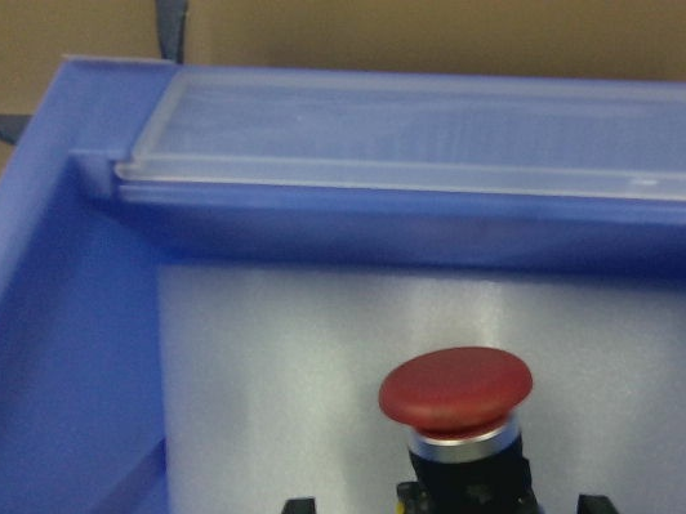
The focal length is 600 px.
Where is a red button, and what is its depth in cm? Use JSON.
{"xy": [454, 392], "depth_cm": 14.5}
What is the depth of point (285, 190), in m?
0.127
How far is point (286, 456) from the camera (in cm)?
18.1
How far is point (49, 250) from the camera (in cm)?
11.9
